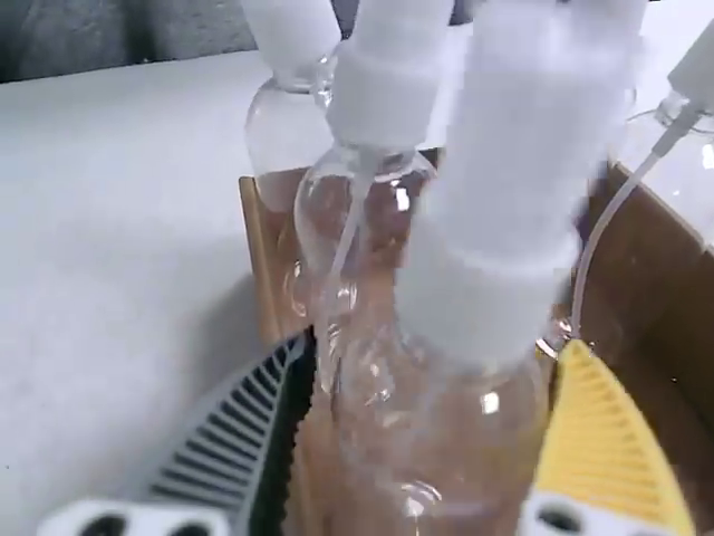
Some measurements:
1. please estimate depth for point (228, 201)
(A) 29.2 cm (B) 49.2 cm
A
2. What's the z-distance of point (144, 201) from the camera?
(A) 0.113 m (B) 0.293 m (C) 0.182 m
B
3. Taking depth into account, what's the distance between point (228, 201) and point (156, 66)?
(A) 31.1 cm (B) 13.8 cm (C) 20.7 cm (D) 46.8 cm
C
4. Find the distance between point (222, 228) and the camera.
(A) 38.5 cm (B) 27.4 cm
B
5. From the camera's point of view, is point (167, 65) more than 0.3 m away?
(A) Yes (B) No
A
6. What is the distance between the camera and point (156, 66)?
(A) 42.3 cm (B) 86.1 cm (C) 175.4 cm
A
